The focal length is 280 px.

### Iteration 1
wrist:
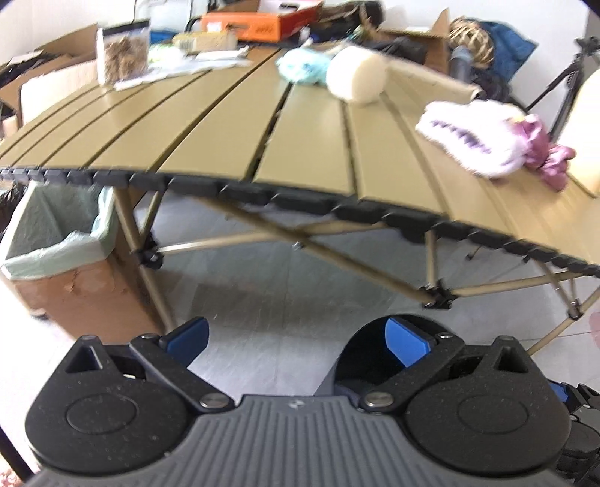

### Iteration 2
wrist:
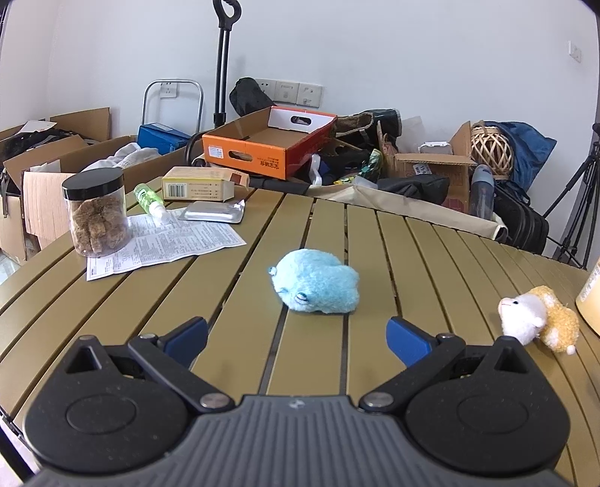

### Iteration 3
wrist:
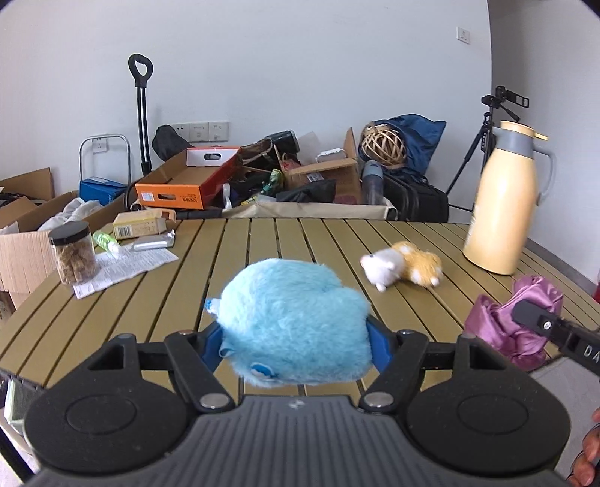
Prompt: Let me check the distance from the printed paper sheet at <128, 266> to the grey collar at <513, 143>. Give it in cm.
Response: Approx. 78.5 cm.

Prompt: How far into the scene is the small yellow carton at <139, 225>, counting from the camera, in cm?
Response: Approx. 56.0 cm.

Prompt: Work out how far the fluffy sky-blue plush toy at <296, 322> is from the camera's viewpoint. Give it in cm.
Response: Approx. 11.7 cm.

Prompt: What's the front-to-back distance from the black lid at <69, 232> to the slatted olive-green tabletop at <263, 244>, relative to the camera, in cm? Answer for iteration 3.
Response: Approx. 20.8 cm.

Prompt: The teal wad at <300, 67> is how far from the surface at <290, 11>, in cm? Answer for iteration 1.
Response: Approx. 70.9 cm.

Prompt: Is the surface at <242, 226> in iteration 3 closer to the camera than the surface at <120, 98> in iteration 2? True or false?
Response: True.

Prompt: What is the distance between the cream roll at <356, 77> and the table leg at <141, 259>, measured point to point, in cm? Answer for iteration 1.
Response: Approx. 33.4 cm.

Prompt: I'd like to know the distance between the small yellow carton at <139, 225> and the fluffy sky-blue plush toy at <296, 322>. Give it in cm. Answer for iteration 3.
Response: Approx. 57.7 cm.

